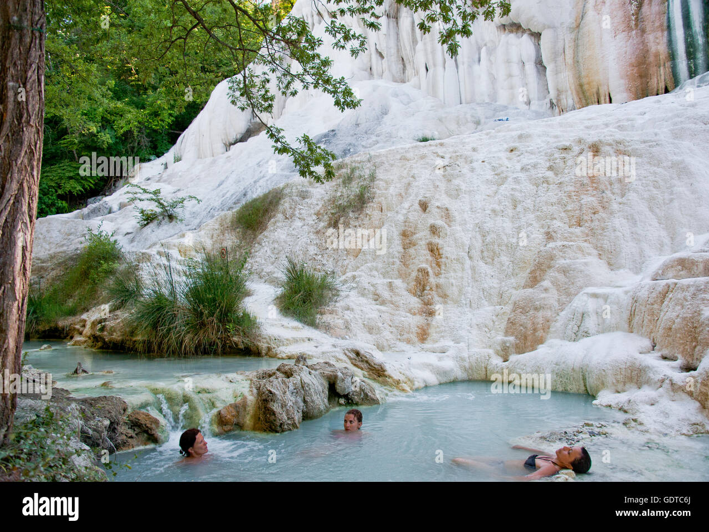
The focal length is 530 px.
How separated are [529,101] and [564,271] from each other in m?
6.19

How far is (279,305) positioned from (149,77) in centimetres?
345

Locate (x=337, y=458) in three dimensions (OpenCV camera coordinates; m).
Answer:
(-0.12, 1.35, 3.75)

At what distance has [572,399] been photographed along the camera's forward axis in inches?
201

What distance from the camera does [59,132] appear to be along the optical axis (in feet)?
66.6

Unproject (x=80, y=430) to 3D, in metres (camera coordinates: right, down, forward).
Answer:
(-1.70, 1.02, 3.32)

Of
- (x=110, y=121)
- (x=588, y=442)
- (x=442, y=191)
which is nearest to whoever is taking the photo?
(x=588, y=442)

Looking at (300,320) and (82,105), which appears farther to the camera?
(82,105)

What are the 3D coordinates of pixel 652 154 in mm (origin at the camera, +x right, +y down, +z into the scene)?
(4068, -1528, 7270)

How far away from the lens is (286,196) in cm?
1040

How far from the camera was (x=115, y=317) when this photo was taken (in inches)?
303

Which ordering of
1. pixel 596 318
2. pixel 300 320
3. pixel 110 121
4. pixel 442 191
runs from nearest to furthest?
pixel 596 318
pixel 300 320
pixel 442 191
pixel 110 121

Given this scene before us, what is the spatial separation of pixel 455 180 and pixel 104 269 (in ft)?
20.8

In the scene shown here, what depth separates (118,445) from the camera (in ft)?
12.8

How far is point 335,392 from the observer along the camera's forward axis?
5317mm

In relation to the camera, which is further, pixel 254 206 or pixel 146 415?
pixel 254 206

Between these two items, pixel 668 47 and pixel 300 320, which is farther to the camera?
pixel 668 47

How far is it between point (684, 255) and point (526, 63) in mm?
7537

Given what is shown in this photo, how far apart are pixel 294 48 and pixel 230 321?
3428 mm

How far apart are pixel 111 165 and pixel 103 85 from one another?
6841 millimetres

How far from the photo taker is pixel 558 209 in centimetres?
751

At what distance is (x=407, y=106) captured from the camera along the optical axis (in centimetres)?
1278

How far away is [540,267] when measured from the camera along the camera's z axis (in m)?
6.83
